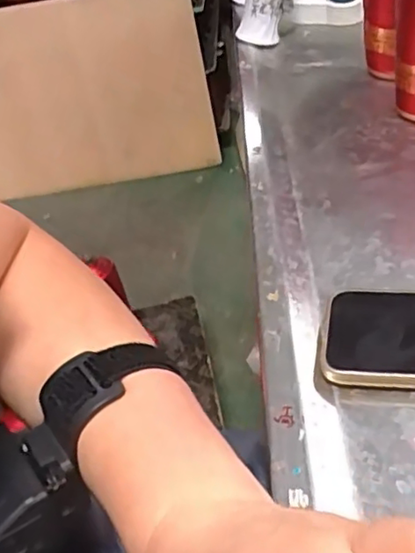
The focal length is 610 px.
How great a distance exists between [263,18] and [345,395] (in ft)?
1.988

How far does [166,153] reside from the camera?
1895mm

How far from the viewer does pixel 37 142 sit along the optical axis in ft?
6.397

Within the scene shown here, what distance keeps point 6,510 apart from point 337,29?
2.554ft

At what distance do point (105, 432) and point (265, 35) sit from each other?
2.220 feet

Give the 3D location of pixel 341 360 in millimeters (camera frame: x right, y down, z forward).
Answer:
(75, 47, 335)

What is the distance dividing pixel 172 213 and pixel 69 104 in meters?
0.522

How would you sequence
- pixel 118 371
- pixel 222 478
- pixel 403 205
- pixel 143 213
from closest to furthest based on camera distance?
pixel 222 478, pixel 118 371, pixel 403 205, pixel 143 213

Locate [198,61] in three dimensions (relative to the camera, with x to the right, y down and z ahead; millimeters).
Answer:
(-23, -603, 1711)

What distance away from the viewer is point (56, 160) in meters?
1.972

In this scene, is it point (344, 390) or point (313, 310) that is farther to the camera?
point (313, 310)

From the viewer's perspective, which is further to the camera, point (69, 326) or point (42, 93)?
point (42, 93)

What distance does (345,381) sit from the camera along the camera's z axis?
0.336 meters

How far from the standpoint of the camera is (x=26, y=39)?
1790 millimetres

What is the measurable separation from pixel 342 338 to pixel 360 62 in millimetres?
481

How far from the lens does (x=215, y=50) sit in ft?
6.504

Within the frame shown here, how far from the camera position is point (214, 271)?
1404 mm

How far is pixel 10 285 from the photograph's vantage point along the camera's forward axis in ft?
1.095

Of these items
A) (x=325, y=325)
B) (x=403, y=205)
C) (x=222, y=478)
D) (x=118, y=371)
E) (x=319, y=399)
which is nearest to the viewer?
(x=222, y=478)

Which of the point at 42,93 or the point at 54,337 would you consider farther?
the point at 42,93

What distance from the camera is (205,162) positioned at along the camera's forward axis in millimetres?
1860

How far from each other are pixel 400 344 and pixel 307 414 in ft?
0.222

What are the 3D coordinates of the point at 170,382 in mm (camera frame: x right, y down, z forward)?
(-17, 49, 289)
